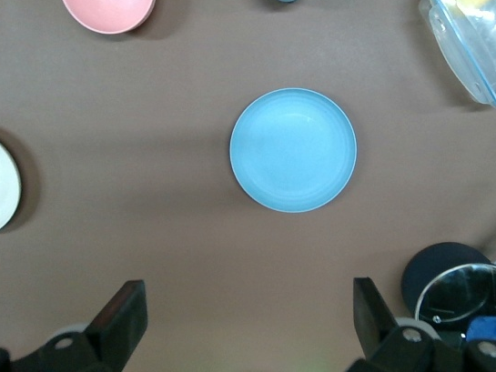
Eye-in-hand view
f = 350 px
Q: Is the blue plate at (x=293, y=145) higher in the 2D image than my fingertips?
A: yes
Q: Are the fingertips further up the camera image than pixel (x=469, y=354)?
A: yes
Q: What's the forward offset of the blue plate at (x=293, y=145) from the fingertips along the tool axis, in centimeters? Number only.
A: 40.9
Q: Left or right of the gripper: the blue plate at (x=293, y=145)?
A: right
